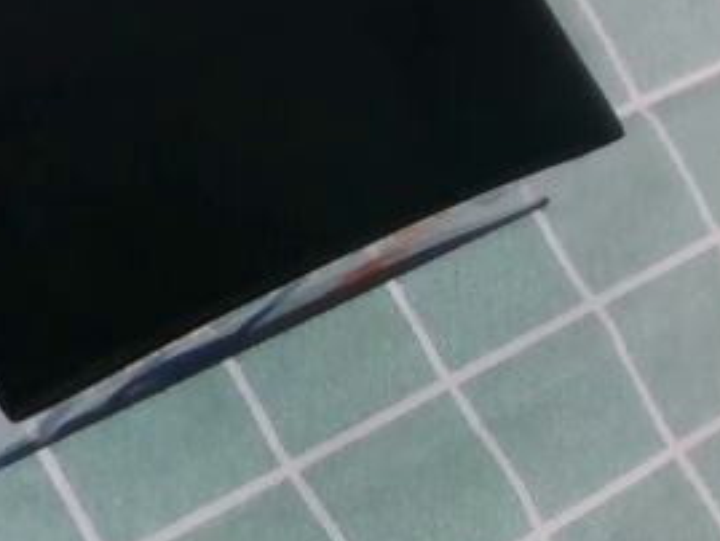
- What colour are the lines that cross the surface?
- The lines are white or pale grey.
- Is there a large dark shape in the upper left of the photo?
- Yes, a large dark shape fills much of the upper left.
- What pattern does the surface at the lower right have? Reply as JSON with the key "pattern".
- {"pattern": "grid of squares"}
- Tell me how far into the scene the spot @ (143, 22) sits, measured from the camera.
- Somewhere near 0.310 m.
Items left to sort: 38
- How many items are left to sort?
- 38 items
